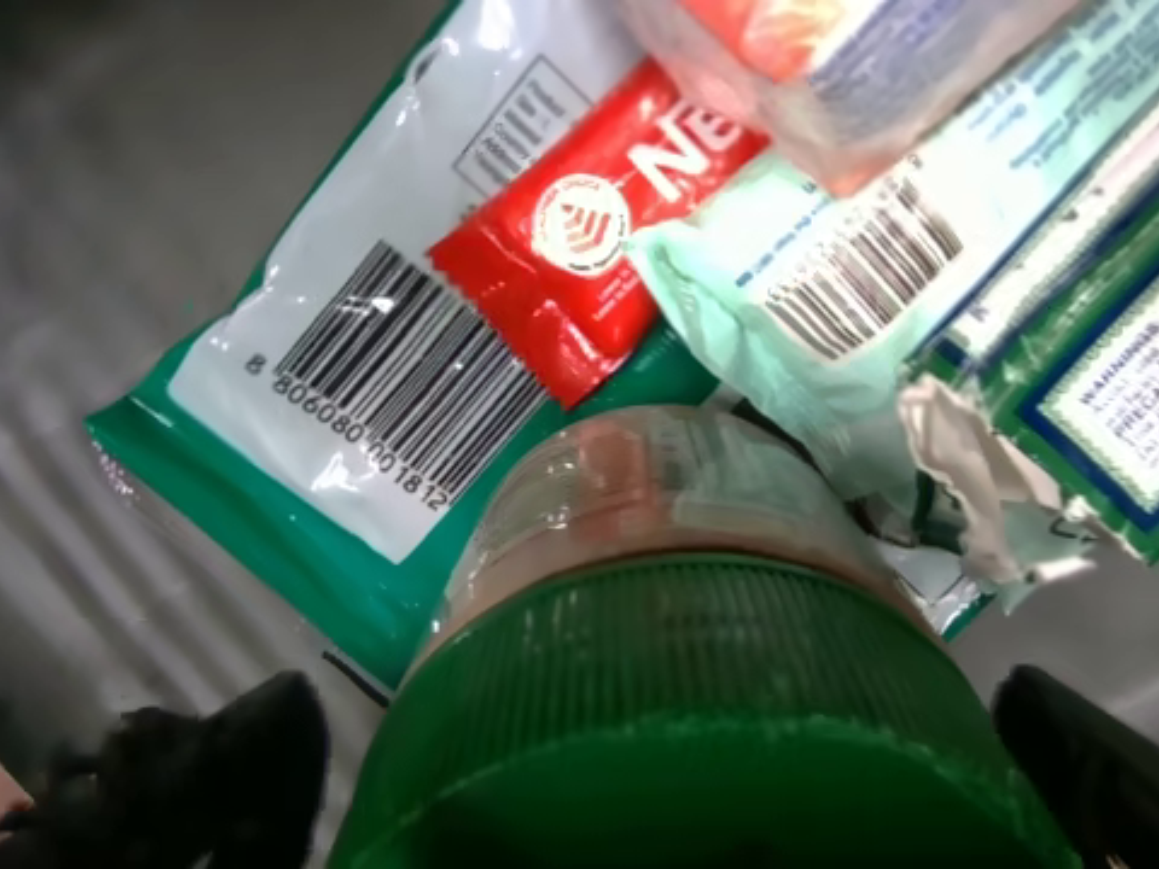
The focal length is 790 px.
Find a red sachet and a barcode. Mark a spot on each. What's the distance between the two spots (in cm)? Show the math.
Red sachet: pixel (653, 153), depth ~ 11.5 cm
Barcode: pixel (402, 358), depth ~ 12.9 cm
Gap across the image ~ 5.0 cm
Depth gap = 12.9 - 11.5 = 1.4 cm
Distance = sqrt(gap across the image**2 + depth gap**2) = sqrt(5.0**2 + 1.4**2) = 5.2 cm
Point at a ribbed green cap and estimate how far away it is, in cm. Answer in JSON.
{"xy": [691, 710], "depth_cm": 5.3}
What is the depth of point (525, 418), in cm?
13.2
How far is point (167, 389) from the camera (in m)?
0.13
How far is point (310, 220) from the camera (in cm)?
12.2
